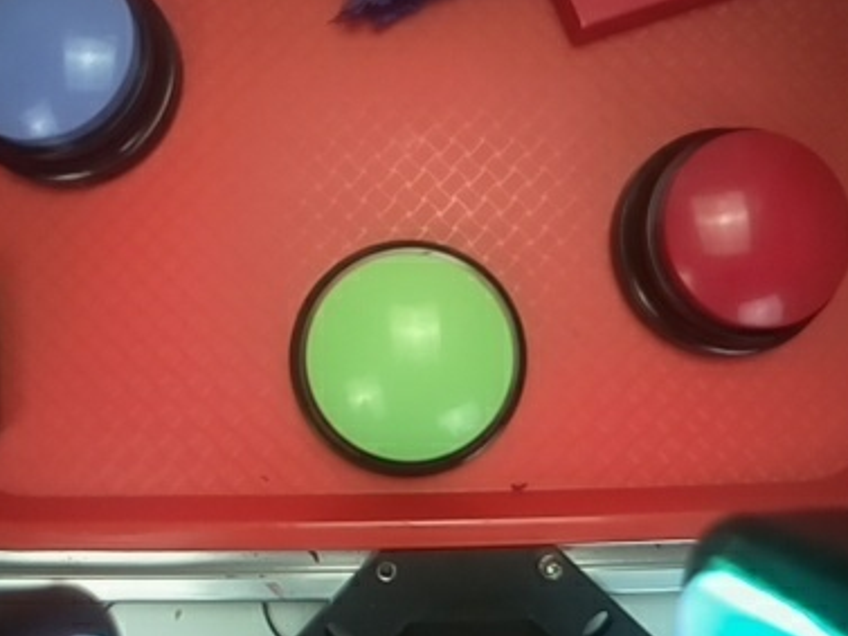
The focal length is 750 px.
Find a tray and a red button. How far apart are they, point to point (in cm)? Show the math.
Tray: at (462, 129), depth ≈ 28.7 cm
Red button: at (756, 230), depth ≈ 25.0 cm
Offset across the image ≈ 10.8 cm
Depth offset = 28.7 - 25.0 = 3.7 cm
Distance = √(offset across the image² + depth offset²) = √(10.8² + 3.7²) = 11.4 cm
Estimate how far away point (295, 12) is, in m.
0.287
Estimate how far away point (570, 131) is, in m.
0.289
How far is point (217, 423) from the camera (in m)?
0.280
